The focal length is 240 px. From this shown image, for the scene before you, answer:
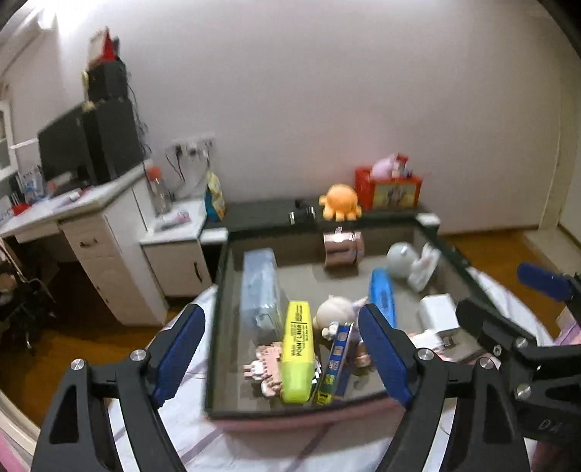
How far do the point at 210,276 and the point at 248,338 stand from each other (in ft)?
2.958

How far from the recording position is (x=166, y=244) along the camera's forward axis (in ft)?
3.024

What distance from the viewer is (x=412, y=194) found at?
1108mm

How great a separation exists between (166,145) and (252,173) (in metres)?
0.500

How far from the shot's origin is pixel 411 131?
3.729ft

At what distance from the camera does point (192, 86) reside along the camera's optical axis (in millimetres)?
915

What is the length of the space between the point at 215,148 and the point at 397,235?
3.439 feet

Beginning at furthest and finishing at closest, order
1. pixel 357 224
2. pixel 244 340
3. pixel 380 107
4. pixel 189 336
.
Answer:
pixel 380 107 → pixel 357 224 → pixel 244 340 → pixel 189 336

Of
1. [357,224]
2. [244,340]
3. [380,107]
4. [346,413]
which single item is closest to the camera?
[346,413]

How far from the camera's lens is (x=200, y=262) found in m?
0.990

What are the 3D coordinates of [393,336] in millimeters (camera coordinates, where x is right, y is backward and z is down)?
(41, -81, 39)

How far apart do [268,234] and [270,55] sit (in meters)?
1.037

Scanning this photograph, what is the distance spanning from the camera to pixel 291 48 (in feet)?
2.850

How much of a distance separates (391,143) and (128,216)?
4.534 ft

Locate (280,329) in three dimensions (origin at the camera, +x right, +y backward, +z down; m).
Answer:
(-0.009, -0.204, 0.086)

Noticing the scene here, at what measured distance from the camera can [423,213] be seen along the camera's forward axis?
1.087 meters

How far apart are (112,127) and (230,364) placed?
3.550ft

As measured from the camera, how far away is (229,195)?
49.21 inches

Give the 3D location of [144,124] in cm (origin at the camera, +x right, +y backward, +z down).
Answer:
(-76.7, -97.0, -60.4)

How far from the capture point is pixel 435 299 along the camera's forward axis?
222mm

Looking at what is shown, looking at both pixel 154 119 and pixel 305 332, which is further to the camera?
pixel 154 119

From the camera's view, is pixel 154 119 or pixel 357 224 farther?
pixel 154 119
